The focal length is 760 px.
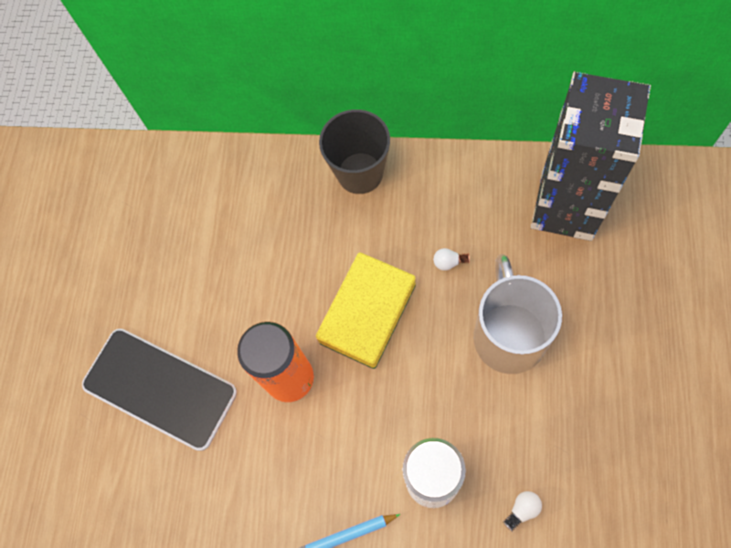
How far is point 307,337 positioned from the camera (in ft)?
2.719

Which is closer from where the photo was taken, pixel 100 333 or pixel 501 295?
pixel 501 295

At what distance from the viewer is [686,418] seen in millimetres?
771

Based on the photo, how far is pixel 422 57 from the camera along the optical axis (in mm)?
1189

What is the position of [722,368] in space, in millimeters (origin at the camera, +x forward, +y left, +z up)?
(785, -367, -97)

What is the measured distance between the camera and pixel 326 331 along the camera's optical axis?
2.618 feet

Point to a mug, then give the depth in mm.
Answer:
(515, 321), 813 mm

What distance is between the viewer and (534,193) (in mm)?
865

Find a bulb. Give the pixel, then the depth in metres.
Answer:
(450,258), 0.823 metres

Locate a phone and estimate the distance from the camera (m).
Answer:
(160, 389), 0.813 m

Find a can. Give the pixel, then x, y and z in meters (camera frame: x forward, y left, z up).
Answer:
(275, 361), at (0.684, 0.081, -0.078)

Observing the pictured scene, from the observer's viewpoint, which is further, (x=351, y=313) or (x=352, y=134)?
(x=352, y=134)

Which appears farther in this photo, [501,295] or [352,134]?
[352,134]

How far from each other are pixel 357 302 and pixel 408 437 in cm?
14.9

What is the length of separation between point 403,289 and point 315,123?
0.679 meters

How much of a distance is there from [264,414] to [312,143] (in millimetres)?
323

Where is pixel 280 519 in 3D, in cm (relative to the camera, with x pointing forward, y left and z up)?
(76.8, 8.5, -24.7)

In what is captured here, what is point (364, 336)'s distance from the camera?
0.793 m

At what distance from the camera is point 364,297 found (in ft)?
2.649

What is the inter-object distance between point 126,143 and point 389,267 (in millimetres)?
367

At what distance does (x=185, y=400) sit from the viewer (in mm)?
807
